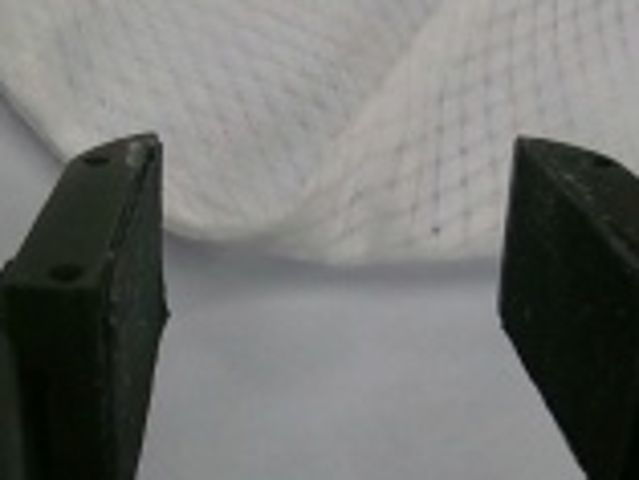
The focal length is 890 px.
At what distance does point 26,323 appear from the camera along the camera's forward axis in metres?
0.075

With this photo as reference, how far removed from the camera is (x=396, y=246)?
7.07 inches

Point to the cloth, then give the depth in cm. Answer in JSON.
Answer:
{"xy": [608, 14], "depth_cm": 21.8}

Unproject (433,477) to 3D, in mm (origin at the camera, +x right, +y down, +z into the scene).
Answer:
(20, 43, 164)

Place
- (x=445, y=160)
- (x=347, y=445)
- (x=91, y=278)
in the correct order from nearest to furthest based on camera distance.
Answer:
(x=91, y=278), (x=347, y=445), (x=445, y=160)

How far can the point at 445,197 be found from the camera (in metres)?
0.189

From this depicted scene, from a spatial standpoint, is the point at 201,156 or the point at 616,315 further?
the point at 201,156

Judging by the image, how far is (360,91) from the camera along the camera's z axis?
0.191m

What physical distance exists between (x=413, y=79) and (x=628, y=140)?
54 millimetres

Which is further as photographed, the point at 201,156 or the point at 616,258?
the point at 201,156

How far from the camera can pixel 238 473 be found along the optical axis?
0.495 feet

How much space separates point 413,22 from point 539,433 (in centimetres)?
9.5

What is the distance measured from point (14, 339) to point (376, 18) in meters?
0.145

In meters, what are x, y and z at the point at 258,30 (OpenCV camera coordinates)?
(-0.013, -0.045, 0.188)

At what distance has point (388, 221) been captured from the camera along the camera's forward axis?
0.594ft

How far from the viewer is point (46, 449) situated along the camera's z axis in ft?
0.255

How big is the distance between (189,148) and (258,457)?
0.060 meters

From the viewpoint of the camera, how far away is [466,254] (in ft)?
0.607
